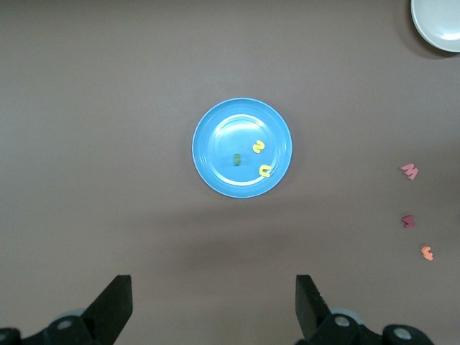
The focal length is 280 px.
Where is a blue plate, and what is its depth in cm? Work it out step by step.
Location: (241, 144)
Opposite edges: (241, 98), (241, 198)
Size in the image = 198 - 98 = 100 px
Real size ~ 19.9 cm
Depth = focal length * real size / size in the image = 280 * 19.9 / 100 = 55.7 cm
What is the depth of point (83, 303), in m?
0.60
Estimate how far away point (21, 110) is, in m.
0.56
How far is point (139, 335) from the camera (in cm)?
61.5
